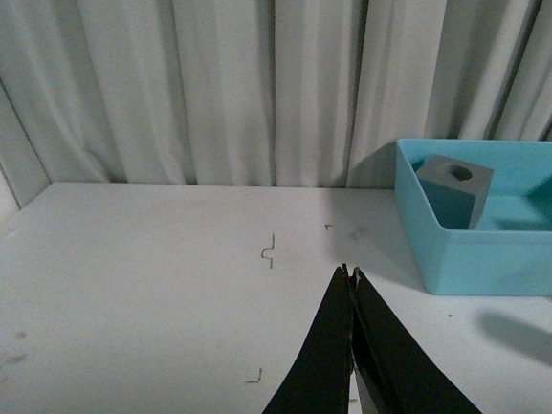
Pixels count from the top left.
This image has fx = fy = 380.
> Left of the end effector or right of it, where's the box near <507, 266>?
right
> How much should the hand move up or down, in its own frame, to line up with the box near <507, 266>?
21.5 cm down
